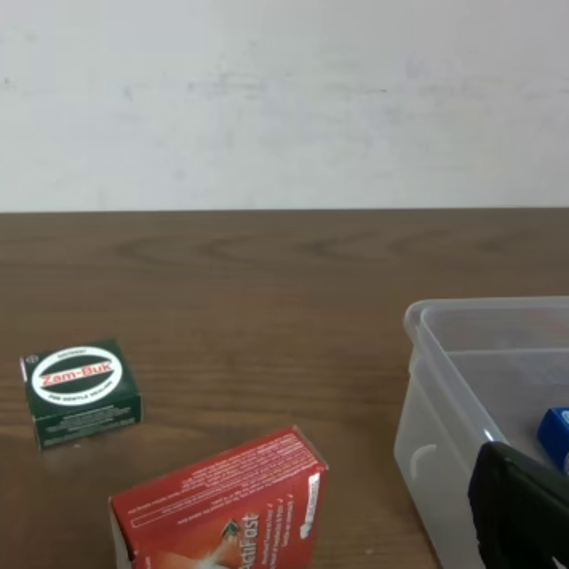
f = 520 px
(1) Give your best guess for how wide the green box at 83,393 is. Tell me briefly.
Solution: The physical width of the green box at 83,393 comes out to 63 mm.
